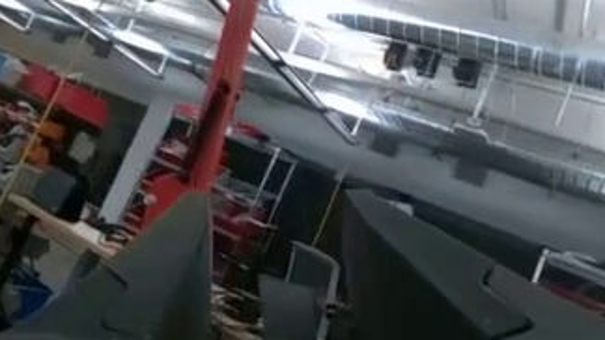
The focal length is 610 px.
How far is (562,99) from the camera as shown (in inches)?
187.13

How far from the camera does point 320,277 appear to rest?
329.1cm

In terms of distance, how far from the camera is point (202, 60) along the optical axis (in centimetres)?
525.3

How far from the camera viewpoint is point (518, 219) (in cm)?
515.5

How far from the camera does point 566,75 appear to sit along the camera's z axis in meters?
4.230

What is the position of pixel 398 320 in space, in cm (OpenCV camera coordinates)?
(1.3, 2.0, 8.5)

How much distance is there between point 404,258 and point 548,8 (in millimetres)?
4270

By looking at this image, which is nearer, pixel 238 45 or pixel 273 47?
pixel 238 45

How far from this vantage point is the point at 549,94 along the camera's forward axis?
4769 millimetres

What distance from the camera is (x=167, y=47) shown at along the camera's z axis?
17.101ft

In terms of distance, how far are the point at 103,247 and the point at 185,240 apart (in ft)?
8.522

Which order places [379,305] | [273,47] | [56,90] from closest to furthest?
[379,305], [56,90], [273,47]

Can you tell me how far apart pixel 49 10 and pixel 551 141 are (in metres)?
4.385

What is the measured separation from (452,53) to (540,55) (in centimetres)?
61.6

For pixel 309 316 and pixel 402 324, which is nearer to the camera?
pixel 402 324

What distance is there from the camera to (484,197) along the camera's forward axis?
5219mm

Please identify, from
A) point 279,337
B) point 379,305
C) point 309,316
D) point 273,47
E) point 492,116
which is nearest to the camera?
point 379,305

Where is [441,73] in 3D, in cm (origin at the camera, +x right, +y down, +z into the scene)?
(109.7, -77.9, 496.5)

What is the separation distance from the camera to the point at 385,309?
0.090 meters

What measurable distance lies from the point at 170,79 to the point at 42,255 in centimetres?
237.9

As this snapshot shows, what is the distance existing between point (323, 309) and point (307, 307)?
483mm

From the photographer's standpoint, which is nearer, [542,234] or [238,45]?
[238,45]

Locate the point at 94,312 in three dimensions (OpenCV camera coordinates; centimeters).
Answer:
(-2.2, 1.5, 6.4)
